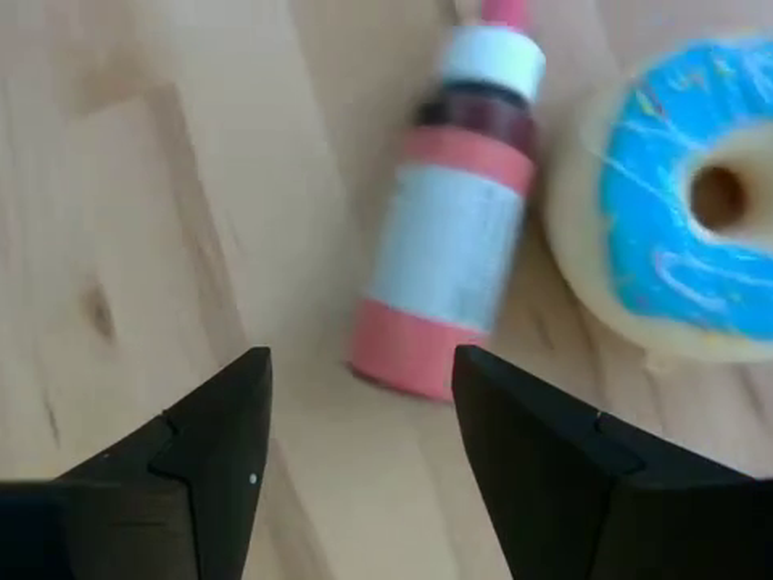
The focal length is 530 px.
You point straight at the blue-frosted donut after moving 79 millimetres right and 30 millimetres up.
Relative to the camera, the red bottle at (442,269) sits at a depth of 127 millimetres.
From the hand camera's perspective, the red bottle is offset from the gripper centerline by 16 millimetres up.
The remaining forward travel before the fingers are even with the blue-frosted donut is 30 millimetres.
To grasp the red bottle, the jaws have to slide right.
